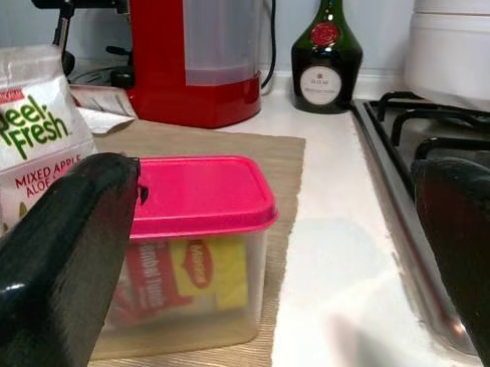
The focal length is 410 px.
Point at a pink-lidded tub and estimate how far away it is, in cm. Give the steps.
Location: (189, 292)
Opposite edges: (173, 351), (206, 157)
Span in the image = sqrt((206 - 173)**2 + (351 - 157)**2) = 197 px
Actual span ~ 8.7 cm
Depth = focal length * actual span / span in the image = 410 * 8.7 / 197 = 18.1 cm
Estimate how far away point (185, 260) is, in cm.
15.9
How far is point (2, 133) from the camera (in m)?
0.181
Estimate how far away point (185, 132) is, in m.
0.465
